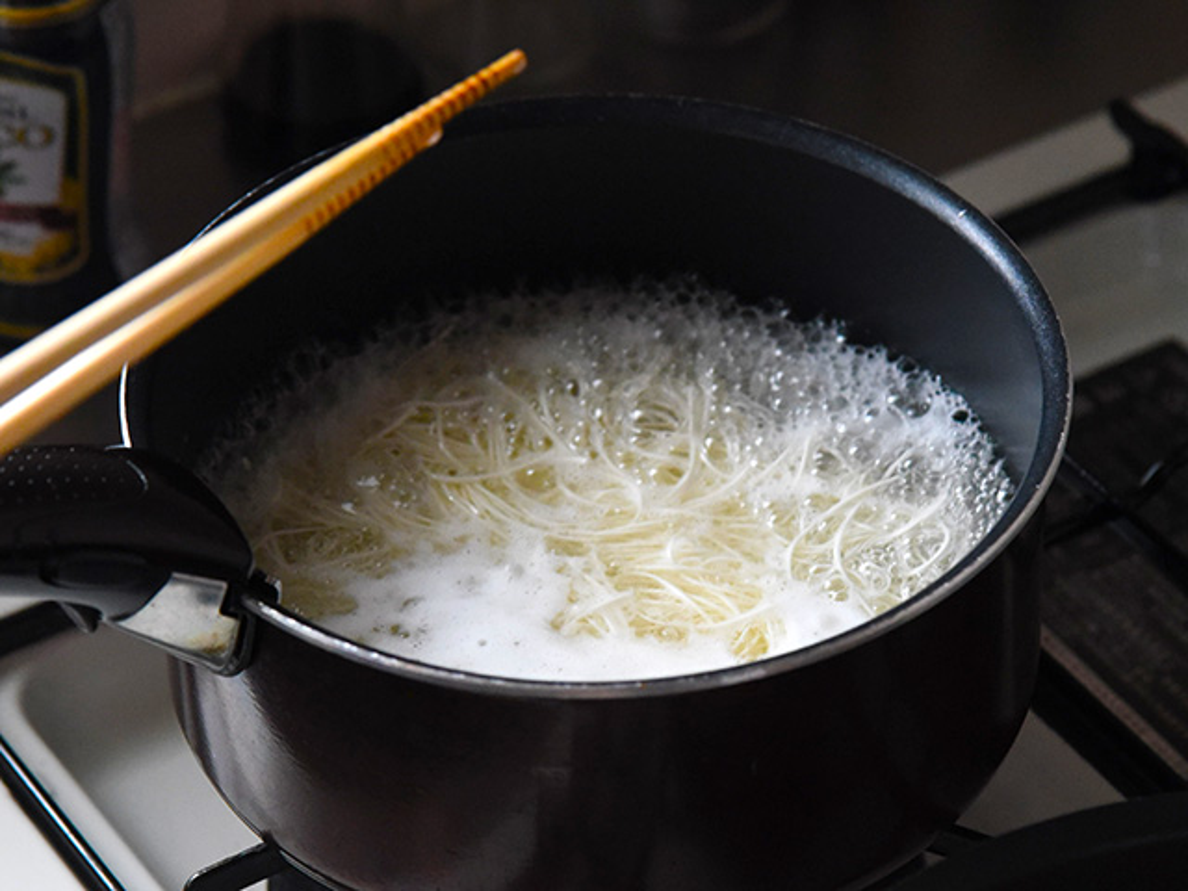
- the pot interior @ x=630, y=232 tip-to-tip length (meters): 0.196
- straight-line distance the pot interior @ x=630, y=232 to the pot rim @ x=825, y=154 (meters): 0.062
